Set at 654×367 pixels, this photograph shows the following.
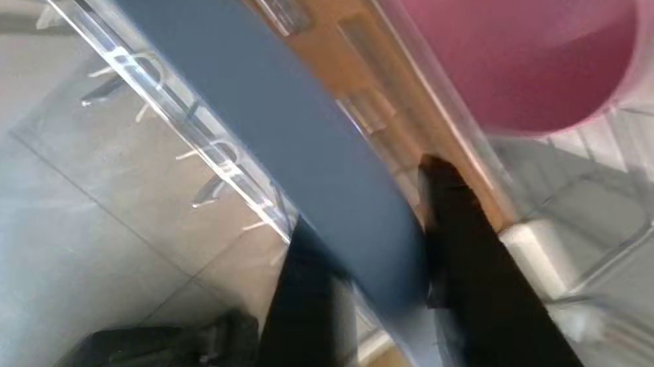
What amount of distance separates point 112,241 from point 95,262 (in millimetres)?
52

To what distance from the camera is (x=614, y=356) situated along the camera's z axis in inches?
8.21

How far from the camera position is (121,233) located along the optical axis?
2.433 feet

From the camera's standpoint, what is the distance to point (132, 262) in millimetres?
764

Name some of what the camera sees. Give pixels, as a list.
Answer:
- pink bowl [516,37]

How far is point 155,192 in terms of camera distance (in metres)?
0.726

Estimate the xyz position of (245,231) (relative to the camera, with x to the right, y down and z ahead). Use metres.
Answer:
(-0.148, 0.087, 0.780)

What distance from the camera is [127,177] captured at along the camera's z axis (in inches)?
27.94

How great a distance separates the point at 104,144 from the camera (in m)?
0.685

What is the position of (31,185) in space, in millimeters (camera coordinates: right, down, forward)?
(-465, 3, 687)

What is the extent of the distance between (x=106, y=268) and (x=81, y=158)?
201mm

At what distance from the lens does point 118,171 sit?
70.3 centimetres

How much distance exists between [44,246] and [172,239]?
20.3cm

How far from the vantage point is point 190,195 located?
29.08 inches
